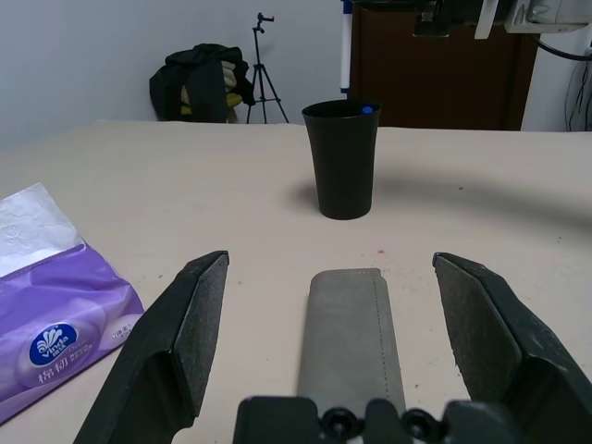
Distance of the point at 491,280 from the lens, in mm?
The depth is 95 mm.
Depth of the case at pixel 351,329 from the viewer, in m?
0.227 m, roughly.
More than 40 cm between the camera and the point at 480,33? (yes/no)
No
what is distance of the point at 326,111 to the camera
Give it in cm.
Close to 40.3 cm.
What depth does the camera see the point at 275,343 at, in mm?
The depth is 260 mm.
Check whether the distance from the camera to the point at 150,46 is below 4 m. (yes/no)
Yes
